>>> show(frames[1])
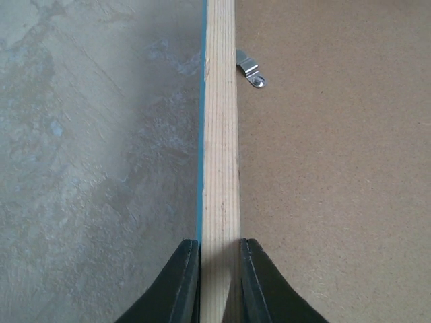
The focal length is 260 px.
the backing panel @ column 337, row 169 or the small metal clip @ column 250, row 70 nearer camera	backing panel
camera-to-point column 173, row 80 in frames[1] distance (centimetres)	23
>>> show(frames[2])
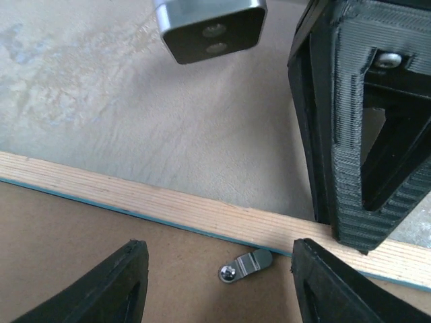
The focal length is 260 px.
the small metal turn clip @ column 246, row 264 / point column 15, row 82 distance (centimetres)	21
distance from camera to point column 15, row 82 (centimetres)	19
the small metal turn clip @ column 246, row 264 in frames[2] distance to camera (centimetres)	11
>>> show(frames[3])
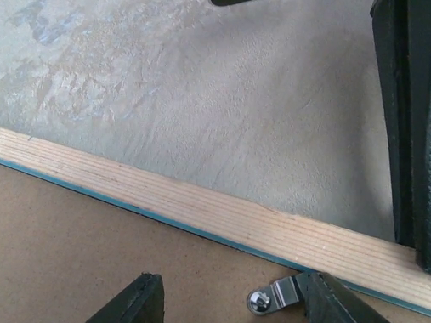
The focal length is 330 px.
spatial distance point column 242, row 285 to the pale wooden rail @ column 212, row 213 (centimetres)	3
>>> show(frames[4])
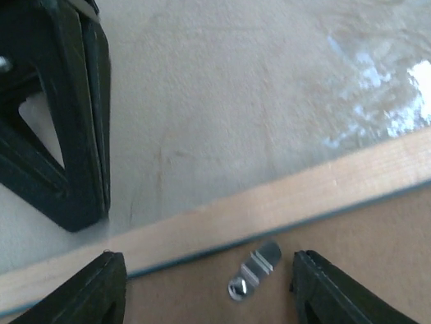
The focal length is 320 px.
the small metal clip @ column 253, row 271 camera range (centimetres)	10
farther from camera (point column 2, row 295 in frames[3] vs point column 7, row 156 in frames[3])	point column 7, row 156 in frames[3]
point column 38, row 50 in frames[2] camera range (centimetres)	20
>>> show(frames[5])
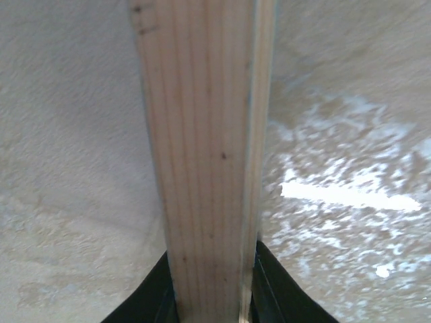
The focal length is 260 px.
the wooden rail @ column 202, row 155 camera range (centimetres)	5
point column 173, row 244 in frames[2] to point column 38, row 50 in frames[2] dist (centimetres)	19
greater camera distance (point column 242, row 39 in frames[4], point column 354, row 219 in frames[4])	point column 242, row 39 in frames[4]
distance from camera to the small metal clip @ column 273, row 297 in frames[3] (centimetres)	10
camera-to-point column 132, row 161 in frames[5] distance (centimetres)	8
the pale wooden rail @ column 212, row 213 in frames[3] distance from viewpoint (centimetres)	11
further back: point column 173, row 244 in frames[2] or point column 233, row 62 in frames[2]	point column 233, row 62 in frames[2]
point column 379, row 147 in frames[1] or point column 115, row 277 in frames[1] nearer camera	point column 115, row 277 in frames[1]
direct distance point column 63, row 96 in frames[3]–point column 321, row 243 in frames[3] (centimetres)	15
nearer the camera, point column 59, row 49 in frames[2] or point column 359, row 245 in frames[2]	point column 359, row 245 in frames[2]
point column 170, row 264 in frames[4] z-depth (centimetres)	11
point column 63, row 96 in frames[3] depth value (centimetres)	18
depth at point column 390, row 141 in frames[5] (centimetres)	7
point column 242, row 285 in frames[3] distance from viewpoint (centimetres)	11
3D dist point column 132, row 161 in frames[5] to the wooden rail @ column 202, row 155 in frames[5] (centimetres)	3
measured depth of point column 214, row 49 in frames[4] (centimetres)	14
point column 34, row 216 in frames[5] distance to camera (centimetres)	9
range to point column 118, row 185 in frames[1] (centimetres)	19
